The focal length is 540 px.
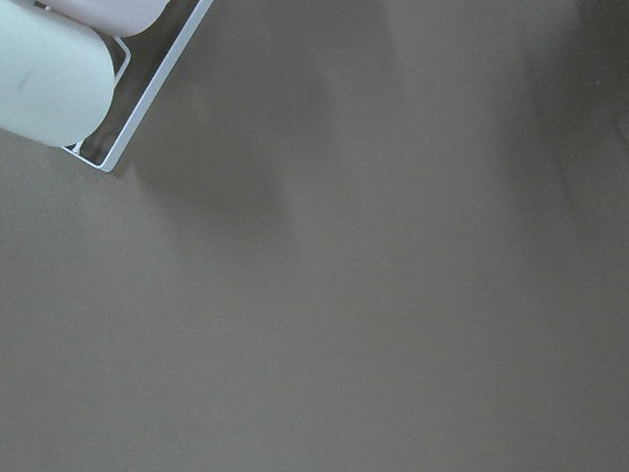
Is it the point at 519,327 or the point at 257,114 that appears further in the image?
the point at 257,114

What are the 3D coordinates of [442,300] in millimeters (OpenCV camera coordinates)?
(88, 44, 373)

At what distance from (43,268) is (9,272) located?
27mm

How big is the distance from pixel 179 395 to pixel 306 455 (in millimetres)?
99

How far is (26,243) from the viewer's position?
1.346ft

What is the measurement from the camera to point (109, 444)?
1.274 feet

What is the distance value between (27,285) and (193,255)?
13.0 centimetres

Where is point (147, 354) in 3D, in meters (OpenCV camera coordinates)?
(-0.121, 0.086, 0.392)

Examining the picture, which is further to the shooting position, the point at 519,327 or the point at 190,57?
the point at 190,57

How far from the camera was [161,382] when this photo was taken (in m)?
0.389

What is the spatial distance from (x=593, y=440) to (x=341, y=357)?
0.572 ft

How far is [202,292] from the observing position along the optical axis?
392 millimetres

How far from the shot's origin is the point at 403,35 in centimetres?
39.5

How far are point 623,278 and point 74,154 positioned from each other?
15.46 inches

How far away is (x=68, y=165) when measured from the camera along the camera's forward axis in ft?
1.353

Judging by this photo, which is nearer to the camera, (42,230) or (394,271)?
(394,271)

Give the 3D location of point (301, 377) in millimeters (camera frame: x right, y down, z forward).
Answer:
(-9, 99, 379)

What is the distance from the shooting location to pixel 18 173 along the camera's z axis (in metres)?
0.416

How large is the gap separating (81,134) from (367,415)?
257 mm

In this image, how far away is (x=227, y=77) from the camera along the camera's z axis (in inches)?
15.98

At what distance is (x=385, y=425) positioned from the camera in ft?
1.211
